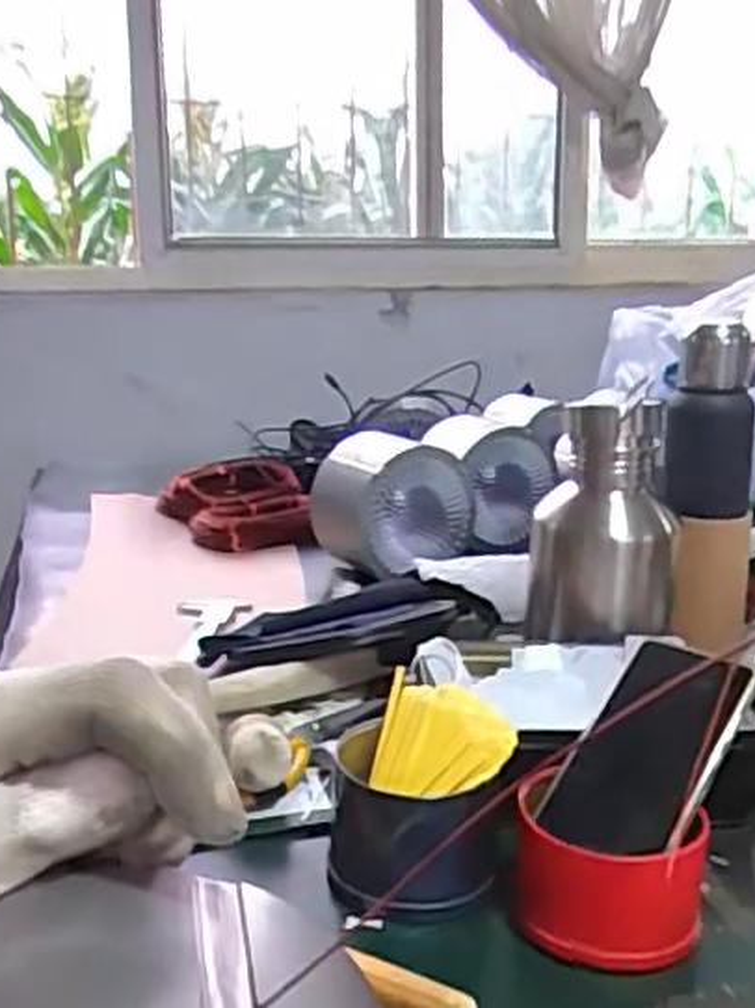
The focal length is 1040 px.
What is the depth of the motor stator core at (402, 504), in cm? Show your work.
Edge pixels: (309, 504), (475, 504)
Actual span ≈ 18.9 cm
Span in the image = 475 − 309 = 166 px
Distance = focal length × actual span ÷ span in the image = 1040 × 18.9 ÷ 166 = 118.4 cm
